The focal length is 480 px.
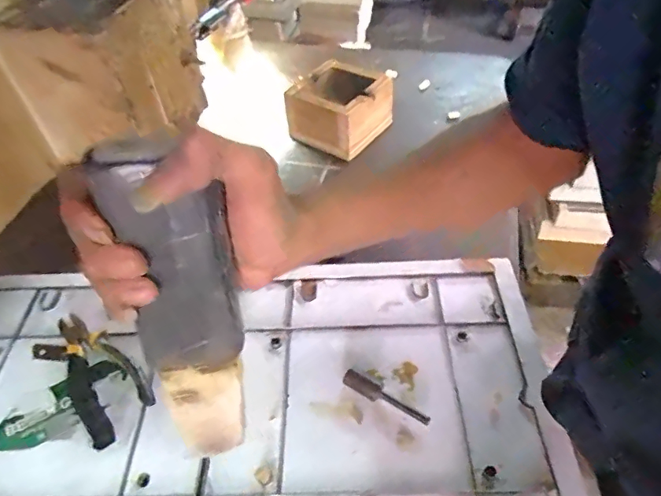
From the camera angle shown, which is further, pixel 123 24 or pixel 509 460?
pixel 509 460

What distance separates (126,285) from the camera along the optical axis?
9.05 inches

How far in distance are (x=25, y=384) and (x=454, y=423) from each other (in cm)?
41.9

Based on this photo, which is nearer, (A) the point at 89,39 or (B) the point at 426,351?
(A) the point at 89,39

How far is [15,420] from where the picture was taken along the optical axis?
0.45m

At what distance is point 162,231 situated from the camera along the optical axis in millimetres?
224

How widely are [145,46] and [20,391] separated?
0.35 metres

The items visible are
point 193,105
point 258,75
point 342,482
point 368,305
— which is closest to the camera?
point 342,482

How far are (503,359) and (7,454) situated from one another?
46.6 centimetres

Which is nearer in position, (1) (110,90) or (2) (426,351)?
(1) (110,90)

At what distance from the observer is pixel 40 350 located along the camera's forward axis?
1.650ft

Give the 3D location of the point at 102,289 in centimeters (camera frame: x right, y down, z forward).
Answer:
(-11.0, 2.0, 23.2)

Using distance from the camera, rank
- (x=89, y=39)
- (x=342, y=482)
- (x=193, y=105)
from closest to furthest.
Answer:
(x=89, y=39)
(x=342, y=482)
(x=193, y=105)

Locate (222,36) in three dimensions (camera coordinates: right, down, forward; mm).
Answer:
(-164, -319, 726)

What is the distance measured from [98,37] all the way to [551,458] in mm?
485

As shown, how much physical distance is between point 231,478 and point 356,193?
27.2 centimetres

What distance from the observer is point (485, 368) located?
1.521 feet

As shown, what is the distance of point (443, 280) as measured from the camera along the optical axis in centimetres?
53.6

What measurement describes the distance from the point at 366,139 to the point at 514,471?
0.49m

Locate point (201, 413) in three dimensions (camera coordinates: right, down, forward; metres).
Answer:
(-0.080, 0.103, 0.299)

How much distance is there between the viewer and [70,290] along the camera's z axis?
1.828 ft

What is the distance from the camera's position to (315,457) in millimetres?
416

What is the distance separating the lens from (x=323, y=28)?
5.307ft
